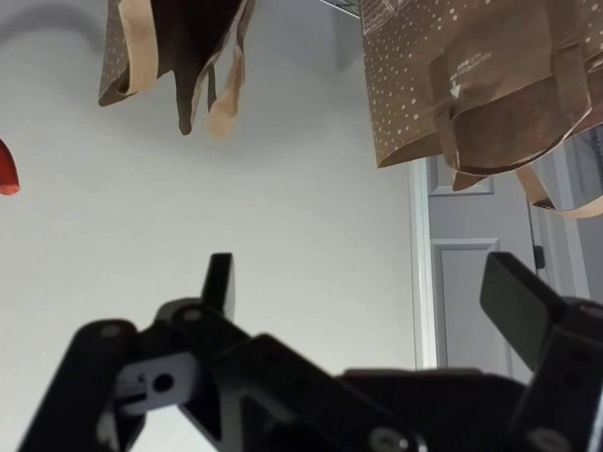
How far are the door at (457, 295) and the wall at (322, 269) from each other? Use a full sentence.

The distance of the door at (457, 295) from the wall at (322, 269) is about 101.4 centimetres.

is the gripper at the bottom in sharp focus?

no, the gripper looks a bit blurry compared with the things behind it.

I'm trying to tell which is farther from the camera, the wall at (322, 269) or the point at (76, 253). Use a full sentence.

Between the wall at (322, 269) and the point at (76, 253), the more distant from the lens is the wall at (322, 269).

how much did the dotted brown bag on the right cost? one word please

unknown

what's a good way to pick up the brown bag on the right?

grip it by its handles

